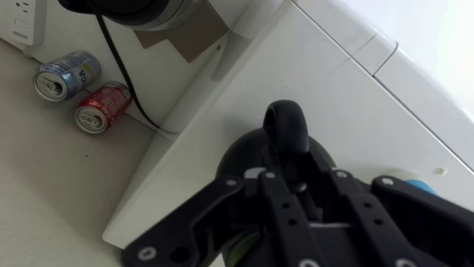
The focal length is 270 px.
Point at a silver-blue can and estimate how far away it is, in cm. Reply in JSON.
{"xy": [63, 77], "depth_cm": 44.5}
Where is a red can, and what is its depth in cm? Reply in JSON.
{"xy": [99, 111], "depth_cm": 47.4}
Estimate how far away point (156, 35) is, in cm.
52.1
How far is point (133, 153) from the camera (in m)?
0.535
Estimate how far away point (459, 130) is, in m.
0.280
